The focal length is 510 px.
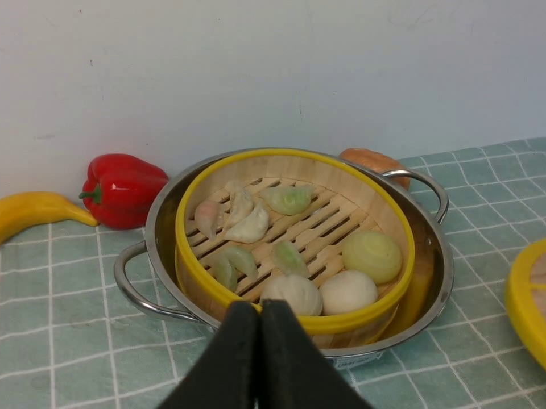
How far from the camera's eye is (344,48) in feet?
1.898

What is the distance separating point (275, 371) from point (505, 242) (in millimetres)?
593

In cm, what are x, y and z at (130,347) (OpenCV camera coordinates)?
(-12.1, 12.2, 43.0)

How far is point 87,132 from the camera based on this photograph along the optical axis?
527mm

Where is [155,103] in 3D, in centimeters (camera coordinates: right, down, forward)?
(-12.3, -10.6, 53.5)

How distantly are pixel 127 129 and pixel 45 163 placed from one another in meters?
0.092

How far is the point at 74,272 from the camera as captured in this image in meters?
0.487

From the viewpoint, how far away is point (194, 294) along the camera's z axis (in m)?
0.416

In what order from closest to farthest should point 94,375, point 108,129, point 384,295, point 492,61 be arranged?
point 94,375
point 384,295
point 108,129
point 492,61

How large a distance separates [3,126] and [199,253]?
0.765 feet

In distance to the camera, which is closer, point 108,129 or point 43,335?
point 43,335

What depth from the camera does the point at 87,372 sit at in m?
0.407

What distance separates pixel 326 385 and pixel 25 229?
0.518 meters

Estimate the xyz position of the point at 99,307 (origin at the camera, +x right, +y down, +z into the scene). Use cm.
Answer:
(-15.7, 9.4, 45.9)

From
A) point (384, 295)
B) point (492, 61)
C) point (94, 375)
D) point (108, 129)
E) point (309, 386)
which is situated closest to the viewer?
point (309, 386)

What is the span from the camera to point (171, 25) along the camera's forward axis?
490mm

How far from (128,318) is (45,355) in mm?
73

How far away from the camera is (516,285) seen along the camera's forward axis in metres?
0.456

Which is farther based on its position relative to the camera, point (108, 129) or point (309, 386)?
point (108, 129)

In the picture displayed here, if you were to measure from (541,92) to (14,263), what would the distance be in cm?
70.9

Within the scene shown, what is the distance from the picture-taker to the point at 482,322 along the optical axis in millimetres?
510

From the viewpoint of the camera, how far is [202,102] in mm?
555

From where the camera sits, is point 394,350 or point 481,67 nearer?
point 394,350
